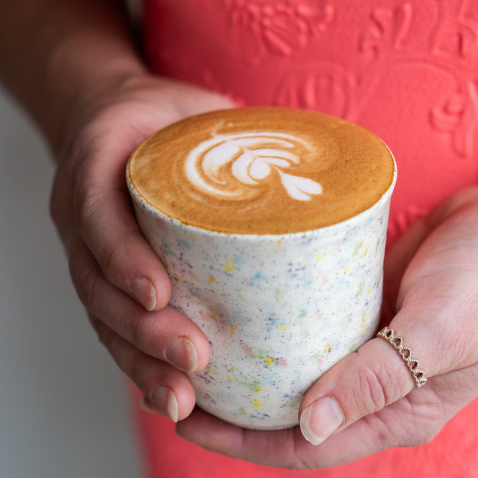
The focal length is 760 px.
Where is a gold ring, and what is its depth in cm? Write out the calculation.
Position in the image: (404, 355)
Edge pixels: (384, 327), (425, 383)
Size in pixels = sqrt((425 - 384)^2 + (383 - 327)^2) = 69 px
Actual size: about 2.1 cm
Depth = focal length * actual size / size in pixels = 760 * 2.1 / 69 = 23.1 cm
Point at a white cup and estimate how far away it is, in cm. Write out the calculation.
Position in the image: (272, 306)
Edge pixels: (172, 306), (380, 287)
Size in pixels = sqrt((380 - 172)^2 + (306 - 287)^2) = 209 px
Actual size: about 6.2 cm
Depth = focal length * actual size / size in pixels = 760 * 6.2 / 209 = 22.5 cm
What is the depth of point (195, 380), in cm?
25.3
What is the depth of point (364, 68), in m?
0.294
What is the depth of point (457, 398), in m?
0.258
